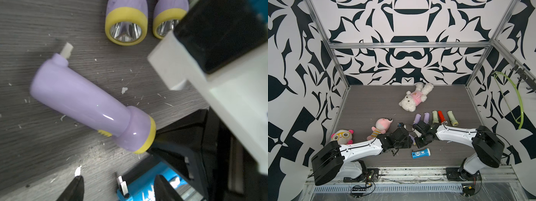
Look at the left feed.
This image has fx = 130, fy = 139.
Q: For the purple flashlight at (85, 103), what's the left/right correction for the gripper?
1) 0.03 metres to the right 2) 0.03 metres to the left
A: 2)
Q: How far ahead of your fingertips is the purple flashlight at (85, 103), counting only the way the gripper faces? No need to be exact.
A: 0.03 metres
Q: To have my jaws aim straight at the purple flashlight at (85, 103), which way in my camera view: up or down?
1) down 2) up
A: 2)
